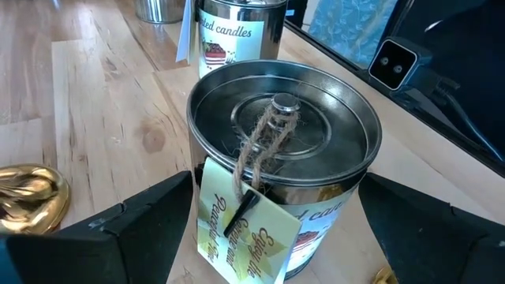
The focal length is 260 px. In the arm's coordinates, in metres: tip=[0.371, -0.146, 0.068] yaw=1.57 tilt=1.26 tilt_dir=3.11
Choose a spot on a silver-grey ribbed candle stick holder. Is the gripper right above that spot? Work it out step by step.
Silver-grey ribbed candle stick holder: pixel (281, 142)
Spot straight below the gripper: (277, 188)
Offset right in the image ≈ -0.002 m
Offset up in the image ≈ 0.000 m
Image right, in the arm's axes = (cos(yaw), sin(yaw)) = (cos(1.57), sin(1.57)) = (0.001, 1.000)
Image up, in the arm's axes = (-sin(yaw), cos(yaw)) = (-1.000, 0.001)
Move = offset right × image right + offset up × image up = -0.002 × (0.001, 1.000) + 0.000 × (-1.000, 0.001) = (0.000, -0.002) m
Goal = tip + move = (0.371, -0.146) + (0.000, -0.002) = (0.371, -0.148) m
Length of the move = √(0.000² + (-0.002)²) = 0.002 m
Lined up (within 0.02 m)? 0.002 < 0.02, so yes
